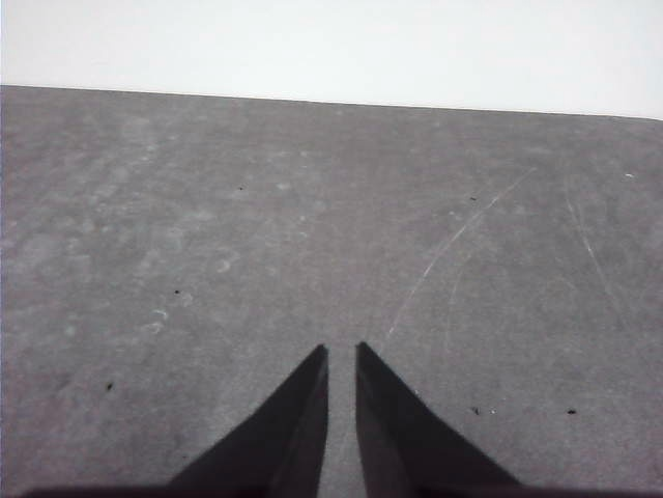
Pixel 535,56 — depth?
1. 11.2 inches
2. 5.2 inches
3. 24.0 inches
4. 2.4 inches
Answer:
3.
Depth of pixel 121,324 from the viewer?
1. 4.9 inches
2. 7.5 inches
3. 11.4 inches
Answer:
3.
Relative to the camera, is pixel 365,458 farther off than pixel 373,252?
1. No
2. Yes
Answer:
1.
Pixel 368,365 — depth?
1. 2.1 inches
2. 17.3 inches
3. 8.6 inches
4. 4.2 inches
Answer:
4.
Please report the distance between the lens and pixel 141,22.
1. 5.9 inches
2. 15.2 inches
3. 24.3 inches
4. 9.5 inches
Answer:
3.
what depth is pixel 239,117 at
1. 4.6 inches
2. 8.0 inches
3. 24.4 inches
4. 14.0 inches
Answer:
3.
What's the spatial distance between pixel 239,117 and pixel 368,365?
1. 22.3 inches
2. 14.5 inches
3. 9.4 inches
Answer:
1.
